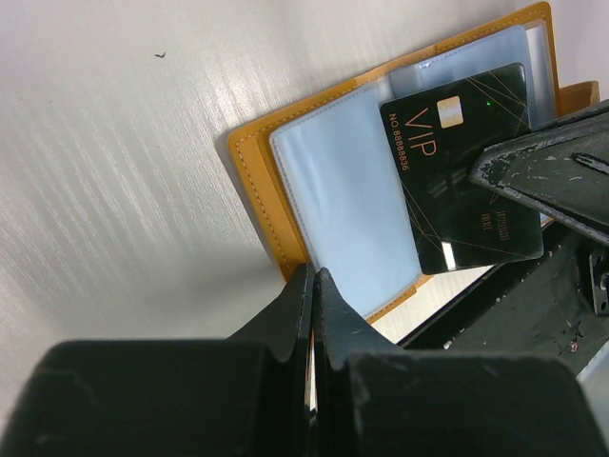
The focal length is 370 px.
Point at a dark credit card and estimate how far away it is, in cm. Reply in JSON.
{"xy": [466, 228], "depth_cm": 16.4}
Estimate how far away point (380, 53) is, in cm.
15.4
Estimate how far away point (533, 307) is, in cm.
24.0
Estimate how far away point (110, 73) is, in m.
0.110
